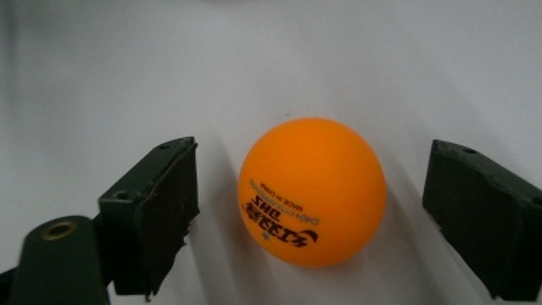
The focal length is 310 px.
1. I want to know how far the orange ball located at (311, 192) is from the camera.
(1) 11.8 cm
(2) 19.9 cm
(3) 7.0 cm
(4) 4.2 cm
3
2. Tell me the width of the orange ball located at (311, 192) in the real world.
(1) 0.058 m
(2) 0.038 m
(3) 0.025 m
2
